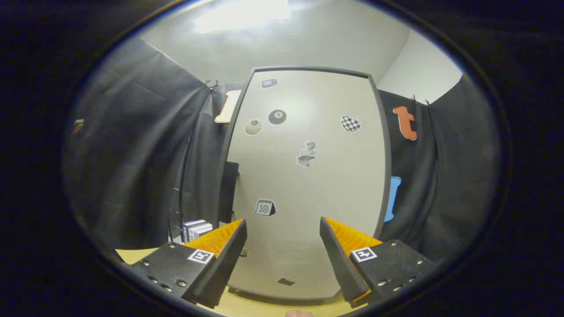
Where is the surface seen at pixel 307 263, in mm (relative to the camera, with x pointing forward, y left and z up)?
(240, -48, -247)

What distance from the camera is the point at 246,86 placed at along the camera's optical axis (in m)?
0.343

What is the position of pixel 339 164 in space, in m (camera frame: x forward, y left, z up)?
(0.272, -0.106, -0.001)

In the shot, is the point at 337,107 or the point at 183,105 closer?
the point at 337,107

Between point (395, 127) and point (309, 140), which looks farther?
point (395, 127)

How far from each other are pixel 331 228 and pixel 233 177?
0.236 meters

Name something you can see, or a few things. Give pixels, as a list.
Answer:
- tan tabletop [136, 255]

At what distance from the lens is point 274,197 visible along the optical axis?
0.916ft

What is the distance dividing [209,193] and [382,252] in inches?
32.86

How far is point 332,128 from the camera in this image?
287mm

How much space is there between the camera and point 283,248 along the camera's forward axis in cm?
25.5

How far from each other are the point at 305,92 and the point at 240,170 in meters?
0.263

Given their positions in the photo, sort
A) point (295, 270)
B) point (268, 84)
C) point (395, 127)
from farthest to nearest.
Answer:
point (395, 127) > point (268, 84) > point (295, 270)

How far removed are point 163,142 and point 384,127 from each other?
102.2 cm

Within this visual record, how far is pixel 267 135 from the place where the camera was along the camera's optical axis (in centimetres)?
30.5

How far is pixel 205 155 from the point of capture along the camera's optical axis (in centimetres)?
74.6

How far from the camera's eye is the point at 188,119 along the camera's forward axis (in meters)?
0.728

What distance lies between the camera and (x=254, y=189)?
28.8 centimetres
